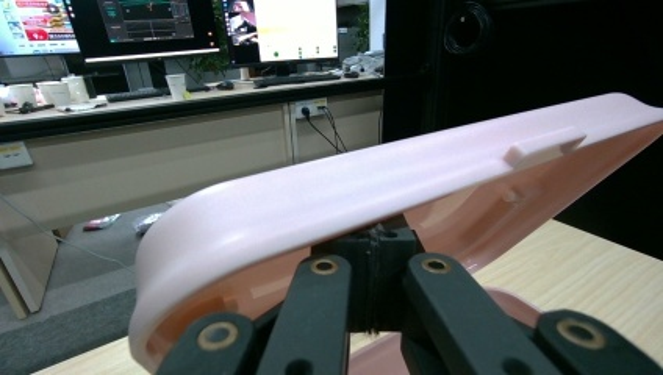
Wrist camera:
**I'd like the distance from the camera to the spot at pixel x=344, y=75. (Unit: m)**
Roughly 1.739 metres.

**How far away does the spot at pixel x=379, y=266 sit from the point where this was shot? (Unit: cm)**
Roughly 7.9 centimetres.

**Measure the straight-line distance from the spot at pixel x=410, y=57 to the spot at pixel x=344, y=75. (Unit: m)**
Roughly 0.501 metres.

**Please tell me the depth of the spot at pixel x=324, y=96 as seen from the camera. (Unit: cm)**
Roughly 117.3 centimetres.

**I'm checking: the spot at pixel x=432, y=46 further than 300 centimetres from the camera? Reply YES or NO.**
NO.

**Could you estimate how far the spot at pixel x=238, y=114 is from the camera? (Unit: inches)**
Roughly 57.4 inches.

